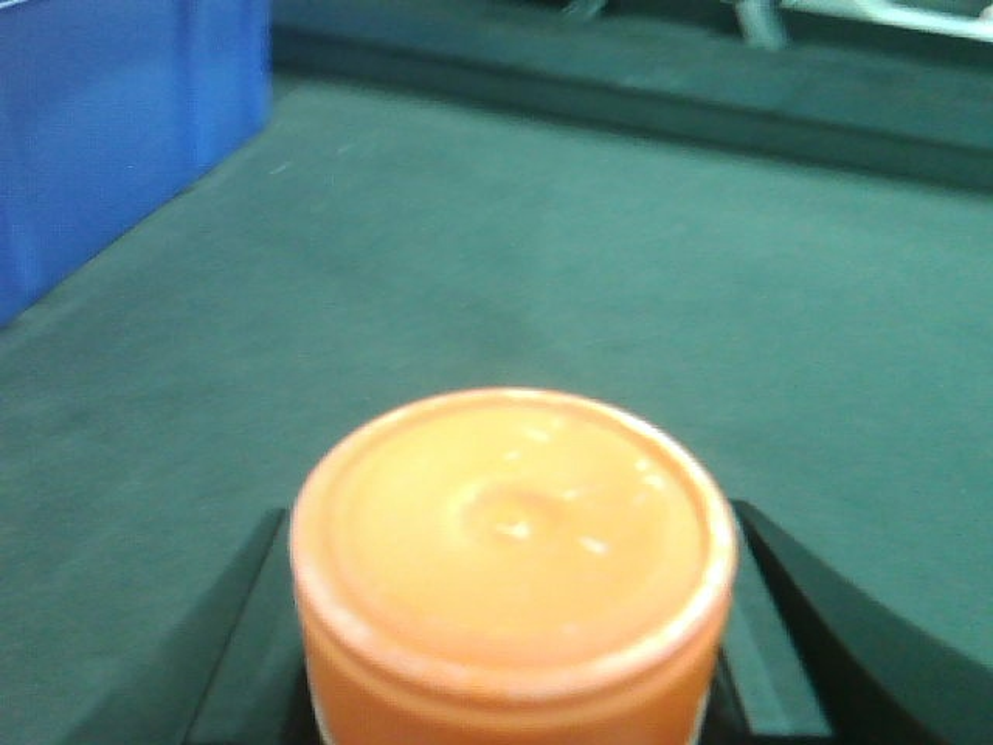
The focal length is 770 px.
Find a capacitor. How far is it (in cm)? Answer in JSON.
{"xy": [512, 544], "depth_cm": 8.0}
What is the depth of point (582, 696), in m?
0.067
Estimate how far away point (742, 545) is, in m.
0.098
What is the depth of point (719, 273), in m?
0.556
